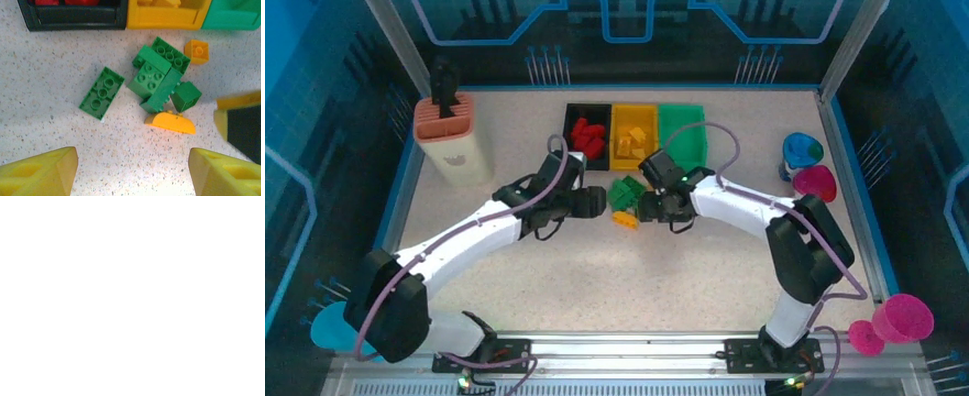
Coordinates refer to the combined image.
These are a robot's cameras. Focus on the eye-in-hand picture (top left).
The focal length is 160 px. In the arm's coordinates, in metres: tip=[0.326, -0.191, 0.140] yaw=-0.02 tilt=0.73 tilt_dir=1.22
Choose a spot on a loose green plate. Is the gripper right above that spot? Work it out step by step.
Loose green plate: pixel (102, 93)
Where the gripper would land: (106, 142)
Gap right in the image ≈ -0.010 m
Gap up in the image ≈ 0.062 m
Image right, in the arm's axes = (cos(yaw), sin(yaw)) = (cos(-0.02), sin(-0.02)) = (1.000, -0.020)
Image up, in the arm's axes = (-sin(yaw), cos(yaw)) = (0.020, 1.000)
Move = gap right × image right + gap up × image up = -0.010 × (1.000, -0.020) + 0.062 × (0.020, 1.000) = (-0.009, 0.062) m
Goal = tip + move = (0.326, -0.191) + (-0.009, 0.062) = (0.317, -0.129) m
Distance to move = √((-0.009)² + 0.062²) = 0.063 m
Lined up (within 0.02 m)? 0.063 ≥ 0.02, so no
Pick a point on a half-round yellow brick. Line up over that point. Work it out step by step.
Half-round yellow brick: pixel (171, 122)
Where the gripper would land: (106, 142)
Gap right in the image ≈ 0.079 m
Gap up in the image ≈ 0.026 m
Image right, in the arm's axes = (cos(yaw), sin(yaw)) = (cos(-0.02), sin(-0.02)) = (1.000, -0.020)
Image up, in the arm's axes = (-sin(yaw), cos(yaw)) = (0.020, 1.000)
Move = gap right × image right + gap up × image up = 0.079 × (1.000, -0.020) + 0.026 × (0.020, 1.000) = (0.080, 0.024) m
Goal = tip + move = (0.326, -0.191) + (0.080, 0.024) = (0.406, -0.167) m
Distance to move = √(0.080² + 0.024²) = 0.084 m
Lined up already (within 0.02 m)? 0.084 ≥ 0.02, so no
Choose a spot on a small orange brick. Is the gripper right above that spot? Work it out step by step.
Small orange brick: pixel (196, 51)
Where the gripper would land: (106, 142)
Gap right in the image ≈ 0.136 m
Gap up in the image ≈ 0.143 m
Image right, in the arm's axes = (cos(yaw), sin(yaw)) = (cos(-0.02), sin(-0.02)) = (1.000, -0.020)
Image up, in the arm's axes = (-sin(yaw), cos(yaw)) = (0.020, 1.000)
Move = gap right × image right + gap up × image up = 0.136 × (1.000, -0.020) + 0.143 × (0.020, 1.000) = (0.139, 0.140) m
Goal = tip + move = (0.326, -0.191) + (0.139, 0.140) = (0.465, -0.051) m
Distance to move = √(0.139² + 0.140²) = 0.197 m
Lined up (within 0.02 m)? 0.197 ≥ 0.02, so no
